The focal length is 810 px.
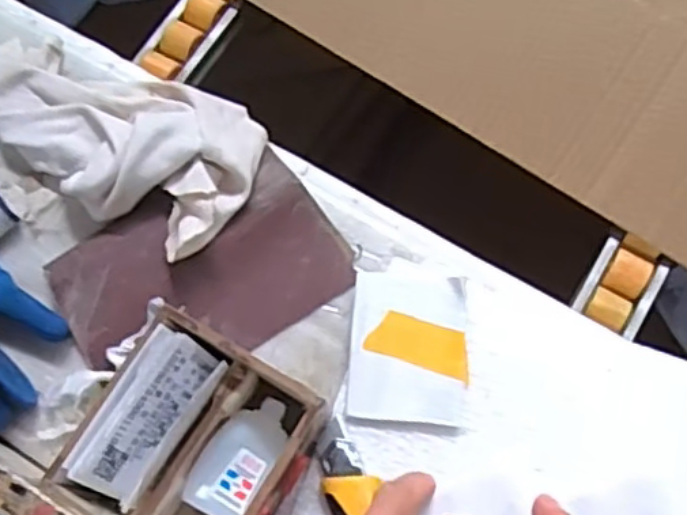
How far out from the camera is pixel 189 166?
1.535 feet

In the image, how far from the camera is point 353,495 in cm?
41.2

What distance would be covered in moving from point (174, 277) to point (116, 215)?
5.3 cm

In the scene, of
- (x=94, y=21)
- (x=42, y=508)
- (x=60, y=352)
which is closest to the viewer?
(x=42, y=508)

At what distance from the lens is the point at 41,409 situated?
1.495ft

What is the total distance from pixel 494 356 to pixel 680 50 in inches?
9.41

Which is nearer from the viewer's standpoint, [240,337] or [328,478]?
[328,478]

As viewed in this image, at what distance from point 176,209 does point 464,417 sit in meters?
0.200

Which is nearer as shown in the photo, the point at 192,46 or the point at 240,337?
the point at 240,337

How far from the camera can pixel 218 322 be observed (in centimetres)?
47.1

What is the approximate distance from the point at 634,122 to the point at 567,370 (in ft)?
0.587

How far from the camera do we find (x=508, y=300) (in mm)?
465

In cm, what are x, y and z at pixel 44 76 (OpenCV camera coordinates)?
(-18.6, -11.3, 49.8)

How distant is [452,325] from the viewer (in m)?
0.449

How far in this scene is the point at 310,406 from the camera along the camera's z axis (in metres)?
0.399

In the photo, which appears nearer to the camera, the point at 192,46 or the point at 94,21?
the point at 192,46

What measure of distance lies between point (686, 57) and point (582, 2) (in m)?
0.074

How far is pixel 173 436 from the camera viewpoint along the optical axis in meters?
0.407

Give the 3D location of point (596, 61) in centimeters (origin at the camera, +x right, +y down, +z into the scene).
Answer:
(16.4, -12.7, 52.7)

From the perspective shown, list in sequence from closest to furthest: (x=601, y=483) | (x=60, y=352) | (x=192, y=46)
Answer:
(x=601, y=483) < (x=60, y=352) < (x=192, y=46)

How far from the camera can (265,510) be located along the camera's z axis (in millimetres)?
386

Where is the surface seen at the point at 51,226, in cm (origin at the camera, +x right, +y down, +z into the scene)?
(-17.9, -1.9, 49.1)

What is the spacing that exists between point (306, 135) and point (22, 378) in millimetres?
693
